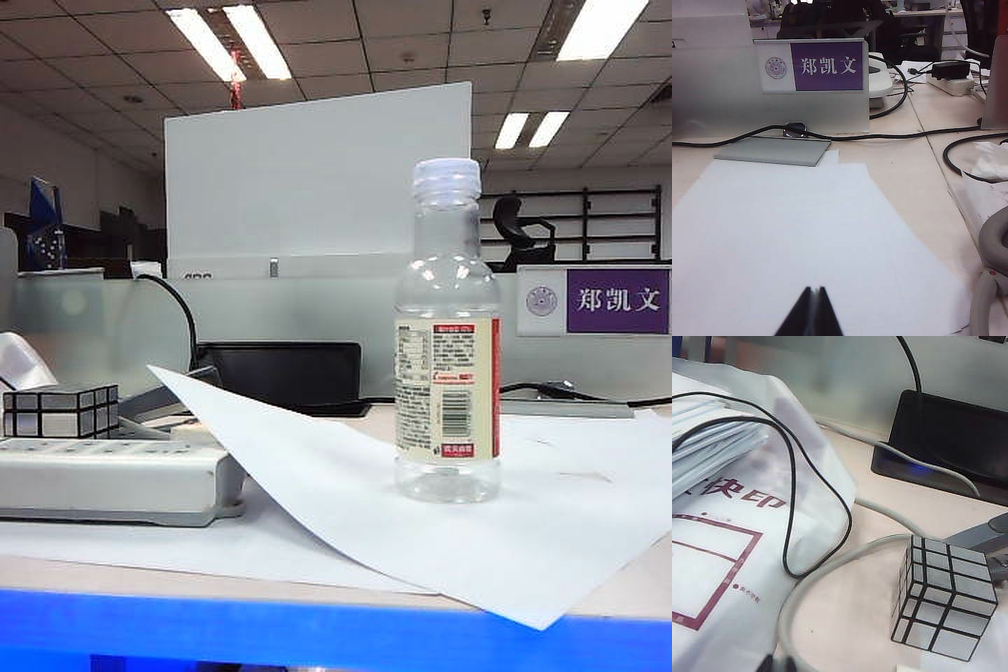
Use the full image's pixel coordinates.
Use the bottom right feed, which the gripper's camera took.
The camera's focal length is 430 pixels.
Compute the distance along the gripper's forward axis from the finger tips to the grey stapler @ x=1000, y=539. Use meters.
About 0.243 meters.
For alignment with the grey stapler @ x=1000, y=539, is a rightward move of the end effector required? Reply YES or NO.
YES.
